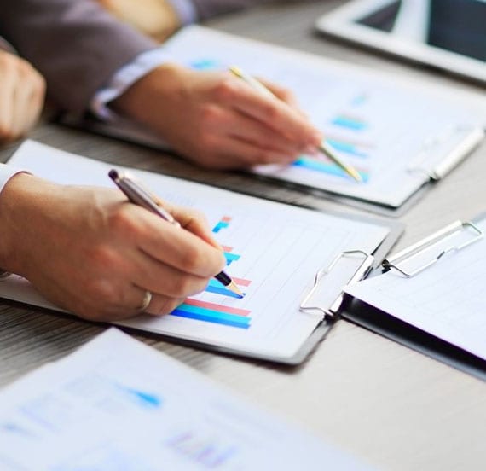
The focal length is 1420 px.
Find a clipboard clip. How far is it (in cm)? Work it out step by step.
Pixel: (431, 243)
Edge pixels: (384, 270), (478, 228)
Apparent size = √((478 − 384)² + (270 − 228)²) = 103 px
Physical size ≈ 7.3 cm
Distance = focal length × physical size / apparent size = 1420 × 7.3 / 103 = 100.6 cm
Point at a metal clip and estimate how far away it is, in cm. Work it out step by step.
Pixel: (347, 282)
Edge pixels: (308, 311), (367, 253)
Apparent size = √((367 − 308)² + (311 − 253)²) = 83 px
Physical size ≈ 5.7 cm
Distance = focal length × physical size / apparent size = 1420 × 5.7 / 83 = 97.5 cm
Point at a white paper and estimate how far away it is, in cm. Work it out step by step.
Pixel: (348, 116)
Edge pixels: (171, 39), (465, 152)
Apparent size = √((465 − 171)² + (152 − 39)²) = 315 px
Physical size ≈ 26.5 cm
Distance = focal length × physical size / apparent size = 1420 × 26.5 / 315 = 119.5 cm
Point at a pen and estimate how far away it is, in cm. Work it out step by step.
Pixel: (163, 213)
Edge pixels: (113, 169), (243, 295)
Apparent size = √((243 − 113)² + (295 − 169)²) = 181 px
Physical size ≈ 11.8 cm
Distance = focal length × physical size / apparent size = 1420 × 11.8 / 181 = 92.6 cm
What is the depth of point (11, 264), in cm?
96.6
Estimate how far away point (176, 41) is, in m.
1.31
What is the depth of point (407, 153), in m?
1.14
